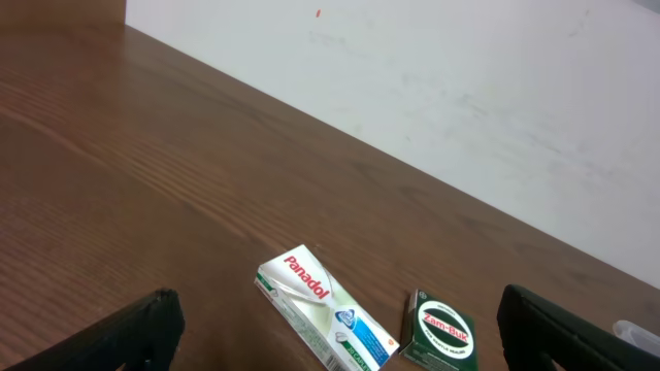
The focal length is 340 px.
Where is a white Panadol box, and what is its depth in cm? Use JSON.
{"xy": [352, 344], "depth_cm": 24.5}
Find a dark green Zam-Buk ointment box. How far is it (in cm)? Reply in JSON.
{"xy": [438, 346], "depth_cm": 28.0}
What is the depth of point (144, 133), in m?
0.40
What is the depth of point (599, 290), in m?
0.52
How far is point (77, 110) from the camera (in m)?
0.39
